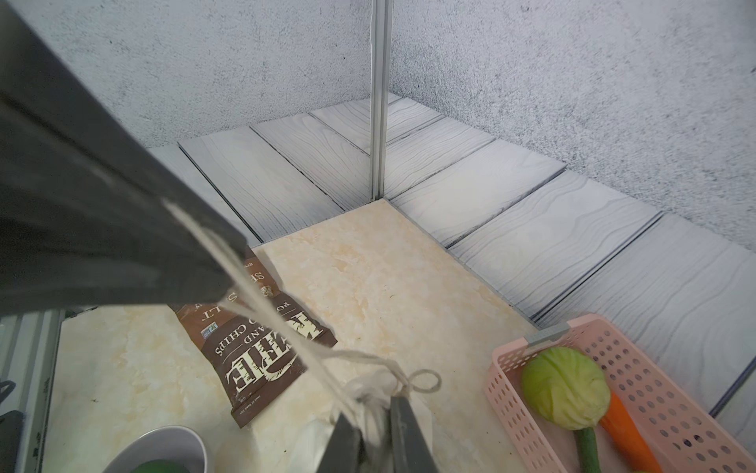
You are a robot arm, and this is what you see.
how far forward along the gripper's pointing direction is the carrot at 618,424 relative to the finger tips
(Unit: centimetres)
15.2 centimetres.
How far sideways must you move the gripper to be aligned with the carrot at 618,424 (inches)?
About 12.4 inches to the right, I think.
